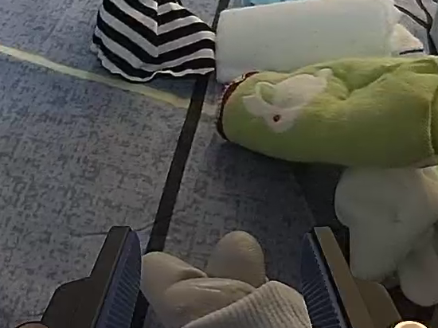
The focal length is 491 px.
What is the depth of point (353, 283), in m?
0.094
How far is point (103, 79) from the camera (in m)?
0.253
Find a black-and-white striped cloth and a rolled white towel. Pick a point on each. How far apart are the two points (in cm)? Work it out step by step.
Black-and-white striped cloth: at (152, 27), depth ≈ 24.8 cm
Rolled white towel: at (307, 36), depth ≈ 26.0 cm
Gap in the image plane ≈ 8.2 cm
Depth gap = 26.0 − 24.8 = 1.2 cm
Distance = √(gap in the image plane² + depth gap²) = √(8.2² + 1.2²) = 8.3 cm
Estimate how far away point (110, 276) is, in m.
0.098
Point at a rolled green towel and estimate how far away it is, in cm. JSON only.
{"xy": [339, 111], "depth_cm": 18.9}
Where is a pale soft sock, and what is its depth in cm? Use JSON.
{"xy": [393, 228], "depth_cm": 18.2}
